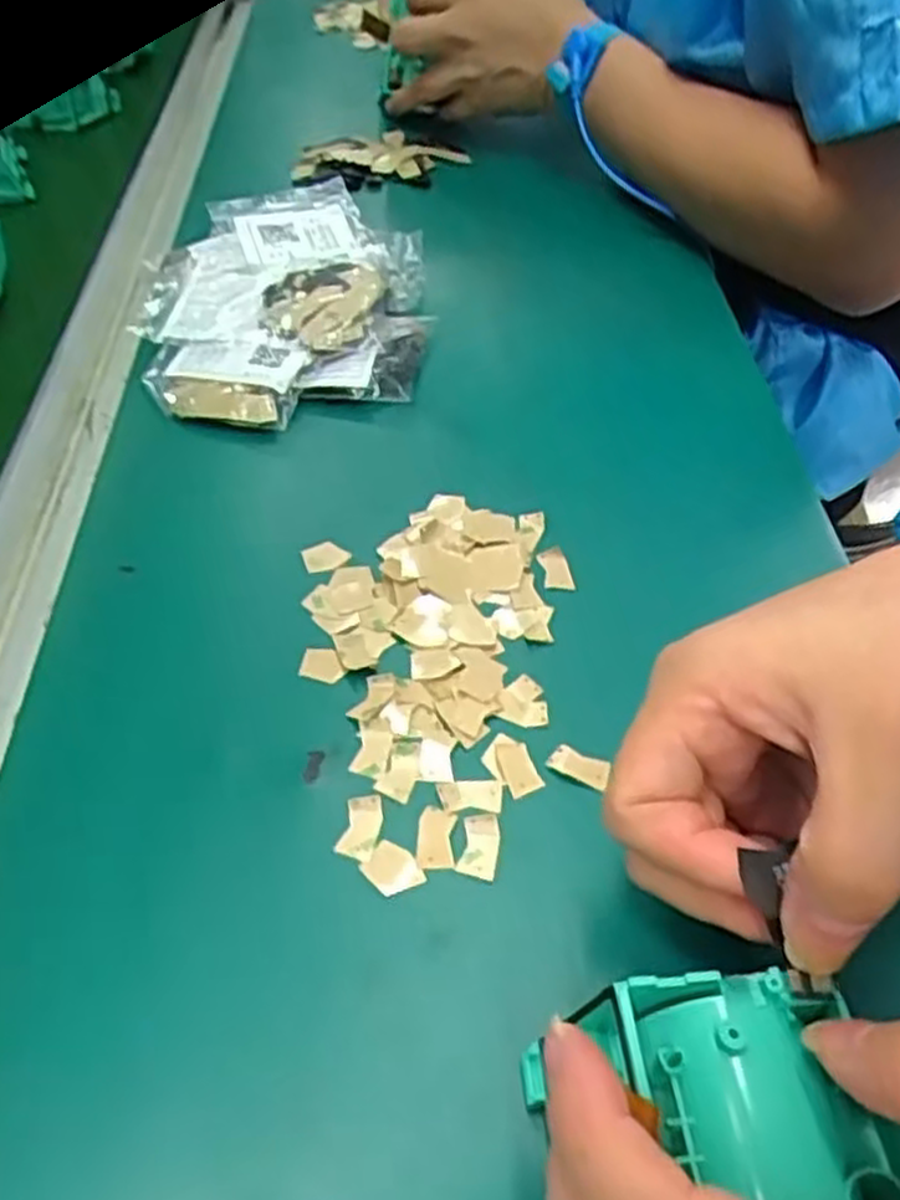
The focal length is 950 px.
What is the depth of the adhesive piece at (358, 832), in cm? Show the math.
Edge pixels: (373, 794), (353, 860)
True span: about 2.1 cm
Span in pixels = sqrt((373 - 353)^2 + (860 - 794)^2) = 69 px
Depth = focal length * true span / span in pixels = 950 * 2.1 / 69 = 28.9 cm
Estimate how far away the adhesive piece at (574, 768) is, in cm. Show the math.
Edge pixels: (548, 757), (607, 781)
True span: about 2.1 cm
Span in pixels = sqrt((607 - 548)^2 + (781 - 757)^2) = 64 px
Depth = focal length * true span / span in pixels = 950 * 2.1 / 64 = 31.2 cm
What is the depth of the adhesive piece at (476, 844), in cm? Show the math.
Edge pixels: (486, 813), (475, 879)
True span: about 2.0 cm
Span in pixels = sqrt((486 - 475)^2 + (879 - 813)^2) = 67 px
Depth = focal length * true span / span in pixels = 950 * 2.0 / 67 = 28.4 cm
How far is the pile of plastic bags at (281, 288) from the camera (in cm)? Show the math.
Edge pixels: (135, 321), (430, 321)
True span: about 14.7 cm
Span in pixels = 430 - 135 = 295 px
Depth = focal length * true span / span in pixels = 950 * 14.7 / 295 = 47.3 cm
